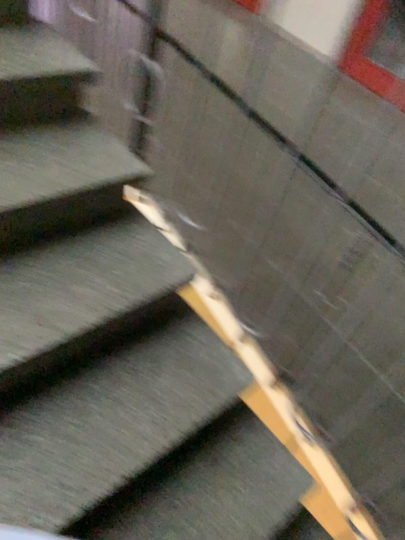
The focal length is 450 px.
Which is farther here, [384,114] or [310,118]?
[384,114]

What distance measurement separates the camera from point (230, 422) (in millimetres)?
1313

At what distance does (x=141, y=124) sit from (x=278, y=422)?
249cm

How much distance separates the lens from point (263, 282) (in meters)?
2.36

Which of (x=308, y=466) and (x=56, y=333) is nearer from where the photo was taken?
(x=56, y=333)

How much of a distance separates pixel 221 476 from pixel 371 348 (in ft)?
4.29

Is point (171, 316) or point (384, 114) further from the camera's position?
point (384, 114)

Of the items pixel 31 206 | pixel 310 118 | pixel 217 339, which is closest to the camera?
pixel 31 206

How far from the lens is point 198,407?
117 cm

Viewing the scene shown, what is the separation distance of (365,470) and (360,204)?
6.38 feet

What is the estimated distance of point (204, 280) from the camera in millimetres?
2316

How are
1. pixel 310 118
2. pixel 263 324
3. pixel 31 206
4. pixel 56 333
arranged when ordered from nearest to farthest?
pixel 56 333
pixel 31 206
pixel 263 324
pixel 310 118

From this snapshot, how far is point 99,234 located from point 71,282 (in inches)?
7.5

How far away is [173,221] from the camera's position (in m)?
2.53

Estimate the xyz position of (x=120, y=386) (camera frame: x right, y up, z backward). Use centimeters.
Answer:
(-21, -31, -115)

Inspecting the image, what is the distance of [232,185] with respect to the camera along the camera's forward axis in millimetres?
2918

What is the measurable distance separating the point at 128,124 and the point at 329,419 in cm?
232

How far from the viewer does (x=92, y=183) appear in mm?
1226

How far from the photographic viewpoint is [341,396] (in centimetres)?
201

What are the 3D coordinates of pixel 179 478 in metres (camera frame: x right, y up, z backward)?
(-0.06, -0.56, -1.17)

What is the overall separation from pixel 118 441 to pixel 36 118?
3.04 feet

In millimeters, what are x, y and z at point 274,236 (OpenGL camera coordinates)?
(421, 163, -2588)

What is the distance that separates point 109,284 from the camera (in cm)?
116
